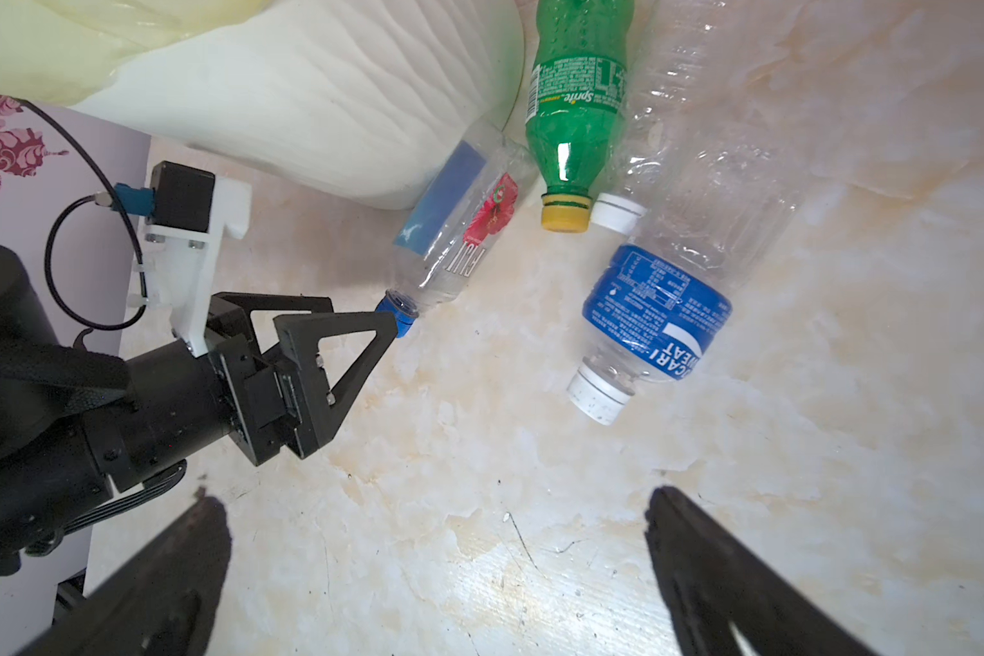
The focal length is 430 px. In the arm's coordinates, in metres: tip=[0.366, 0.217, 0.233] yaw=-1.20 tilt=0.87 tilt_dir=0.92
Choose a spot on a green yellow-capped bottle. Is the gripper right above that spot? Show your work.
Green yellow-capped bottle: at (578, 74)
Going straight down, the gripper lands at: (612, 423)
Gap right in the picture ≈ 0.010 m, ignoring height (the point only appears left of the landing spot because of the viewpoint)
Gap up in the picture ≈ 0.192 m
Picture right, in the arm's axes = (cos(yaw), sin(yaw)) = (cos(-1.20), sin(-1.20)) = (0.362, -0.932)
Picture up, in the arm's axes = (-sin(yaw), cos(yaw)) = (0.932, 0.362)
Move = gap right · picture right + gap up · picture up = 0.010 · (0.362, -0.932) + 0.192 · (0.932, 0.362) = (0.183, 0.060) m
Target = tip + move = (0.366, 0.217) + (0.183, 0.060) = (0.549, 0.277) m
Length of the move = √(0.183² + 0.060²) = 0.193 m
Lined up (within 0.02 m)? 0.193 ≥ 0.02, so no
